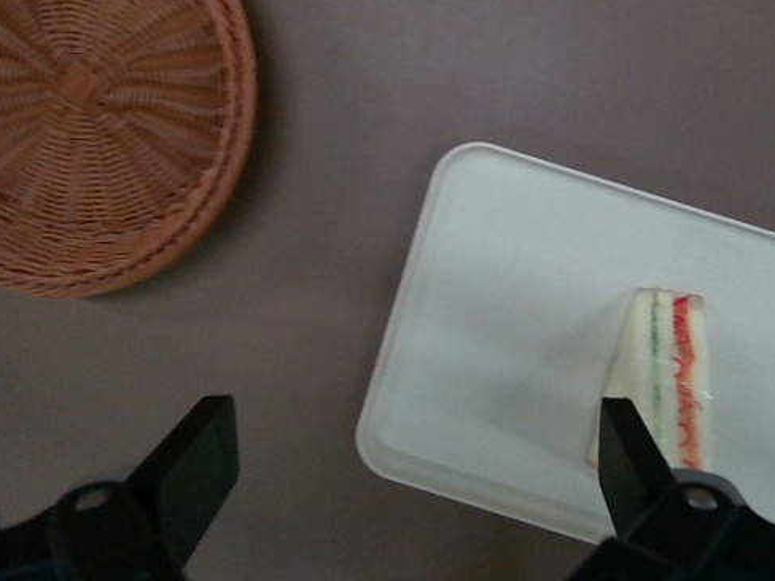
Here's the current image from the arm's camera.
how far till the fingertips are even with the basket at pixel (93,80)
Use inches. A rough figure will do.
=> 12 in
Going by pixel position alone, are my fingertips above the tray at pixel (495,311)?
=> No
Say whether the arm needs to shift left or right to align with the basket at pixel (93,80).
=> Left
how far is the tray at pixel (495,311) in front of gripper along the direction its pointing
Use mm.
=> 290 mm
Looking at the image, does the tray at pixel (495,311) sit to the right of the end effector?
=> Yes
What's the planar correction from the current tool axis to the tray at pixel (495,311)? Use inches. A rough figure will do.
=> Right: 1 in and down: 3 in
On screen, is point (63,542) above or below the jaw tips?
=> Below
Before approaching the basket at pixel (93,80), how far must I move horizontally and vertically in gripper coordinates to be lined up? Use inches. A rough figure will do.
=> Left: 10 in and up: 4 in
